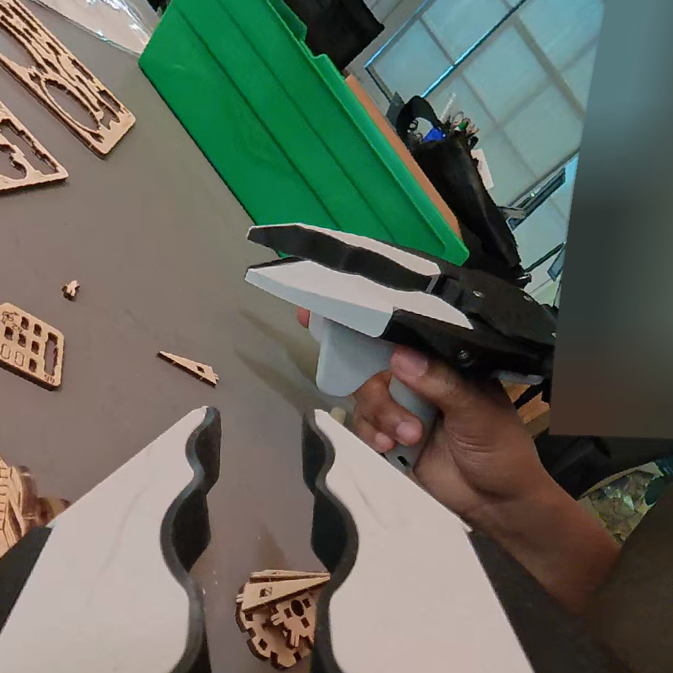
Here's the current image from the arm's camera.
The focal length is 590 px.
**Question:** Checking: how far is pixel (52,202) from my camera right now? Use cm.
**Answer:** 26.3

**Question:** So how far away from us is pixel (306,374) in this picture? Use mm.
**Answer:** 376

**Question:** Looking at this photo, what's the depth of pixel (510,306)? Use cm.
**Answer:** 31.1

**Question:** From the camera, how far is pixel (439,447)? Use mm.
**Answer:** 324

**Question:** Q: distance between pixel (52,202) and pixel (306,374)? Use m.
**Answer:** 0.175

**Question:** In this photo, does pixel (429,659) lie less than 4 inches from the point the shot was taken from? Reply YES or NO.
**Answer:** YES

